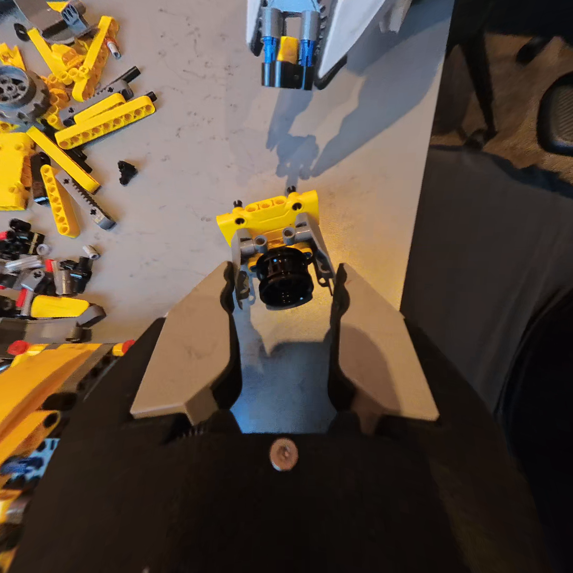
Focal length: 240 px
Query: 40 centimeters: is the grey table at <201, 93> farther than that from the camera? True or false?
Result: False
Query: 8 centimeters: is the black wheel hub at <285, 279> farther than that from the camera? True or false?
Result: True
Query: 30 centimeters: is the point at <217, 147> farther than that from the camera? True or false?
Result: False
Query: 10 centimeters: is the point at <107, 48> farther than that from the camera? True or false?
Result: True
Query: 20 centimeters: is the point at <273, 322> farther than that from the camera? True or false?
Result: False
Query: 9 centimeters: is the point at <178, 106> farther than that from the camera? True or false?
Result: True
